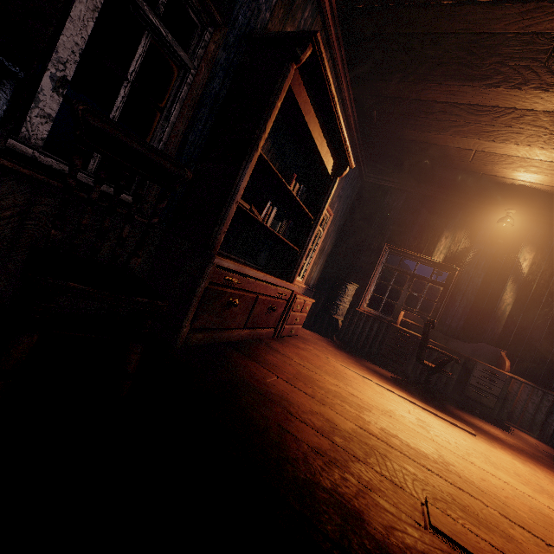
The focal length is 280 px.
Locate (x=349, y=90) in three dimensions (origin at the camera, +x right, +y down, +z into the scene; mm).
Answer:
(1116, -2881, 4277)

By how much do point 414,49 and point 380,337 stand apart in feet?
16.2

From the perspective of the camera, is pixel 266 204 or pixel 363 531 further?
pixel 266 204

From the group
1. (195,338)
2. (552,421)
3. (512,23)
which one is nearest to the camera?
(195,338)

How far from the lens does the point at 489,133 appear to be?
13.2ft

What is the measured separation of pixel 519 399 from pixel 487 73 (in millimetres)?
5289

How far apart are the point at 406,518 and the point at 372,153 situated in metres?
5.98

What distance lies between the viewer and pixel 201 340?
2471 mm

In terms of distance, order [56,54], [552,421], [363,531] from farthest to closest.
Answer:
[552,421]
[56,54]
[363,531]

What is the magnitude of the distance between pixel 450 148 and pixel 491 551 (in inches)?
204

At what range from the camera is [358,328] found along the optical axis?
6.28 metres

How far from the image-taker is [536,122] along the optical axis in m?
3.55

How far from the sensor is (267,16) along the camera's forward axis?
2547 mm

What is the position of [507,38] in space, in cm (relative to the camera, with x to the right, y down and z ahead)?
(233, -241, 279)

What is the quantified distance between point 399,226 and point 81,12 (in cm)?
618

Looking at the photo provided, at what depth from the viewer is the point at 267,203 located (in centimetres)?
321

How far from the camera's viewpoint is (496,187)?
203 inches

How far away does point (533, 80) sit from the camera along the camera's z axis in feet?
10.1

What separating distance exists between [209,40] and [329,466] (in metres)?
3.00

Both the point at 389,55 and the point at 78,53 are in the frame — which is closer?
the point at 78,53

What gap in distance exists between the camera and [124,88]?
181 cm

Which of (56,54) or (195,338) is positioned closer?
(56,54)

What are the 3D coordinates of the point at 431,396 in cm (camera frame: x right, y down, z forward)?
(242, 188, 434)
